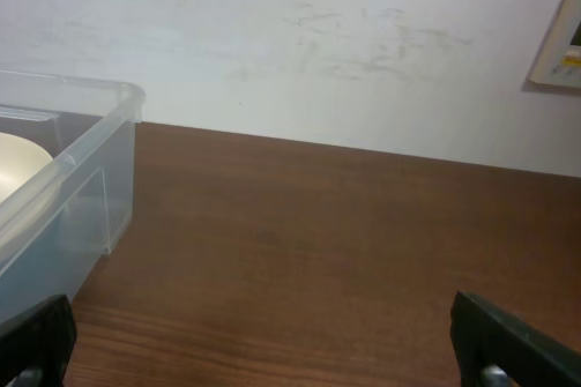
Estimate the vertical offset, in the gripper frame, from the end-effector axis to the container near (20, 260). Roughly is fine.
Shift 0.06 metres down.
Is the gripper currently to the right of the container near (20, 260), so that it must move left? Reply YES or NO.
YES
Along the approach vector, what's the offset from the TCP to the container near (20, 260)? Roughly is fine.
0.10 metres ahead.
